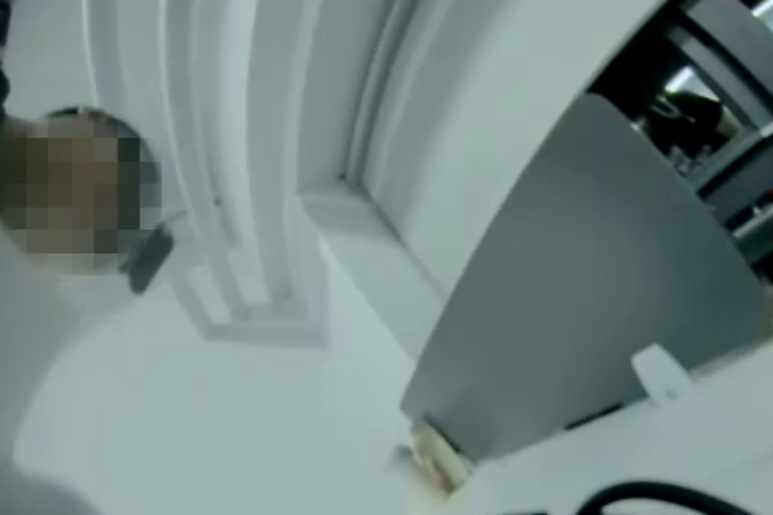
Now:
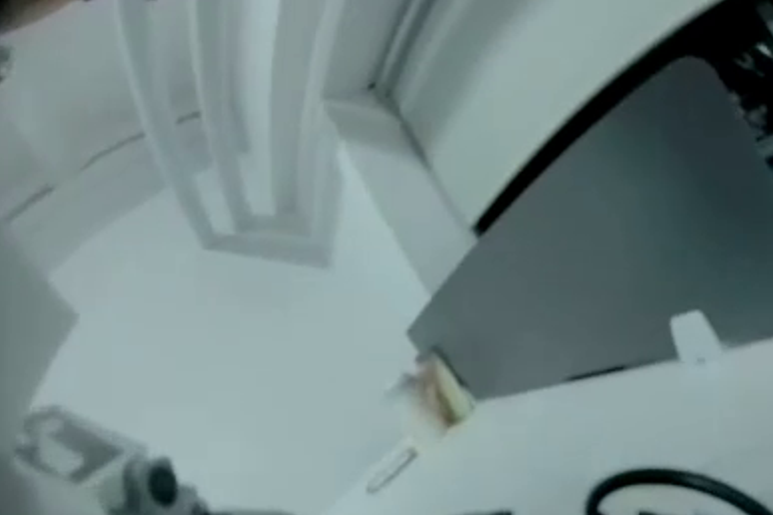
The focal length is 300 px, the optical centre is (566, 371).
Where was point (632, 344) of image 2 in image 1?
[599, 387]
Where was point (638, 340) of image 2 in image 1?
[604, 382]
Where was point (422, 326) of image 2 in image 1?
[412, 396]
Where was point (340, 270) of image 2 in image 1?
[336, 350]
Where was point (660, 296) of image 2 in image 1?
[614, 330]
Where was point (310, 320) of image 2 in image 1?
[311, 401]
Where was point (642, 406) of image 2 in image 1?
[618, 451]
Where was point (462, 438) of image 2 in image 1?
[460, 503]
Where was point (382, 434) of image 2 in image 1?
[392, 508]
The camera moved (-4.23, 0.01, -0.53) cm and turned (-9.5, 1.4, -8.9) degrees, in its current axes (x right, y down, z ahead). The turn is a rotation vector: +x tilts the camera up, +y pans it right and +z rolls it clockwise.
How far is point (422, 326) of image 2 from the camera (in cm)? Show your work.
Same point in image 1: (412, 396)
Lens distortion: too large to triangulate
Depth by eye ≈ 64.7 cm
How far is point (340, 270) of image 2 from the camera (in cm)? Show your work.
Same point in image 1: (336, 350)
Lens distortion: too large to triangulate
Depth by eye ≈ 116.0 cm
